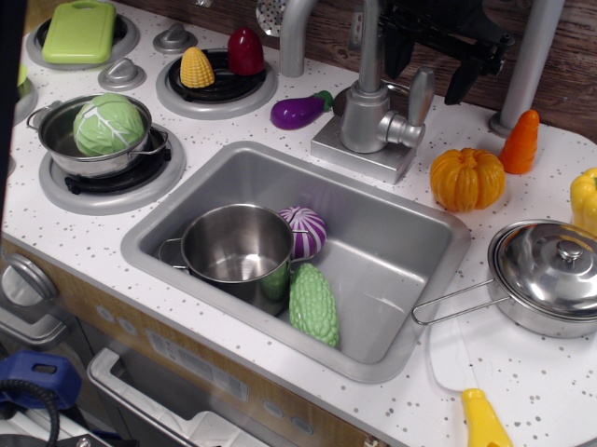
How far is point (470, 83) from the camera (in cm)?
43.7
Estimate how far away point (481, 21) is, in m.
0.422
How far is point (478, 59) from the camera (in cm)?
42.1
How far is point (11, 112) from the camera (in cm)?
16.5
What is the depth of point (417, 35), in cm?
44.6
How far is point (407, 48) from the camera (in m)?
0.473
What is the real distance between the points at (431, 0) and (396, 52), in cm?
5.6
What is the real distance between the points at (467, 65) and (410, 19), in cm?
6.2
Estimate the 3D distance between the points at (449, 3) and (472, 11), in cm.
3.4
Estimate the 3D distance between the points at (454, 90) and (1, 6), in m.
0.368
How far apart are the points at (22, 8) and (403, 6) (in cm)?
33.4
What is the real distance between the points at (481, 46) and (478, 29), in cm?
1.3
